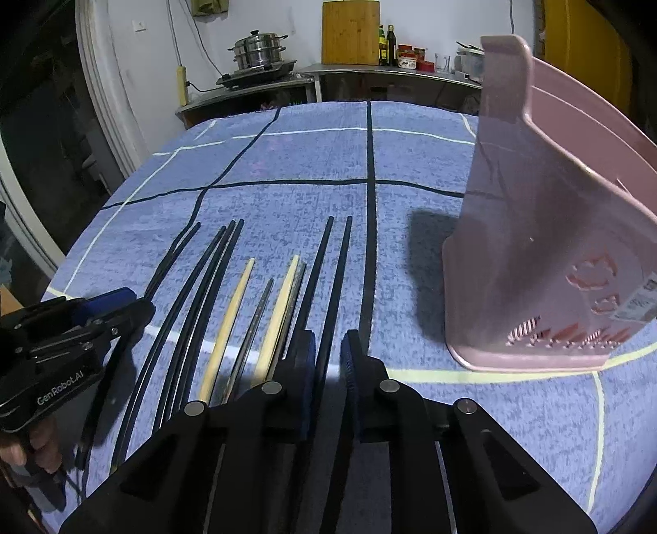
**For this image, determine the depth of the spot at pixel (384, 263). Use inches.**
~6.1 inches.

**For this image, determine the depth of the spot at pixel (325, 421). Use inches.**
~4.0 inches.

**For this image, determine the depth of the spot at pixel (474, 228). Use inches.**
~4.2 inches.

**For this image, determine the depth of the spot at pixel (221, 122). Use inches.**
~16.2 inches.

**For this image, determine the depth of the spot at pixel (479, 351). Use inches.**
~4.1 inches.

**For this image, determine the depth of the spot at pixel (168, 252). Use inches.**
~7.2 inches.

